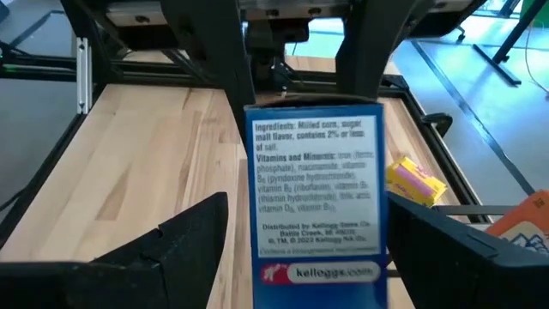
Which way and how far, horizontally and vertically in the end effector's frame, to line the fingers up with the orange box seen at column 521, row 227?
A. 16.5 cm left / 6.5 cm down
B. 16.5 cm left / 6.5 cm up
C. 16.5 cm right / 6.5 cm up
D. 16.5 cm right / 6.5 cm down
D. 16.5 cm right / 6.5 cm down
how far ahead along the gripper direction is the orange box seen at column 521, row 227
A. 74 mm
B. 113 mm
A. 74 mm
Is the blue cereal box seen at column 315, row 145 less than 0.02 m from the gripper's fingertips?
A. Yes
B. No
B. No
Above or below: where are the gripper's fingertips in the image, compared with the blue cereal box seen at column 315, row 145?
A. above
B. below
B. below
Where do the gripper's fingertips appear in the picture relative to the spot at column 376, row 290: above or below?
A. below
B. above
B. above
